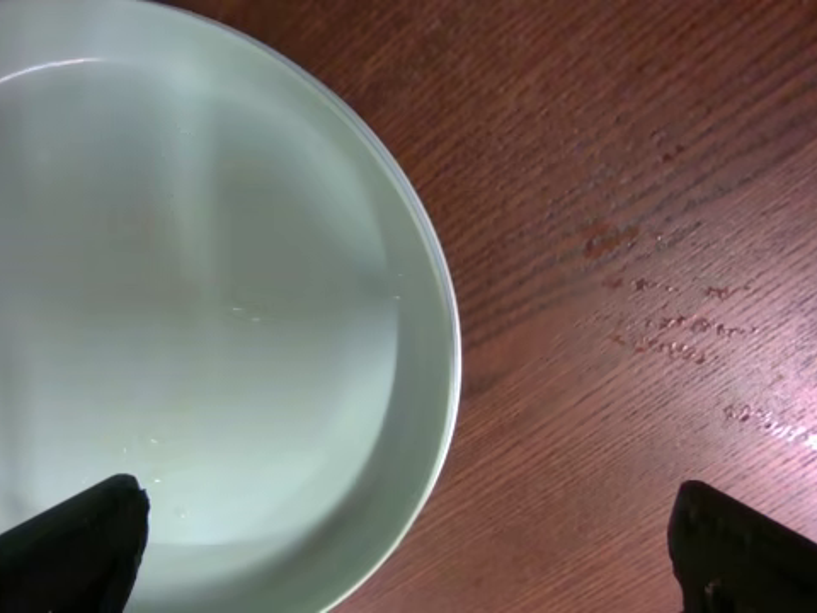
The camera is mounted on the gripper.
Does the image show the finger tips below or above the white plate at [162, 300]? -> Below
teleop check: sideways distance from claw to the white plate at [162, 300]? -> Left by 0.073m
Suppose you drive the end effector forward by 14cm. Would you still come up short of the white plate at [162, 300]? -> No
